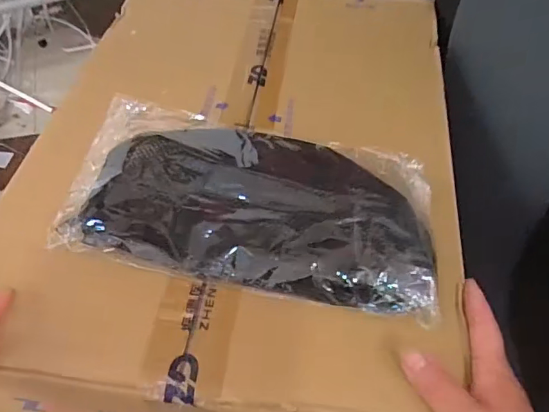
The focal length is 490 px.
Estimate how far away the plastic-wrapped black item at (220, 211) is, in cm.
40.7
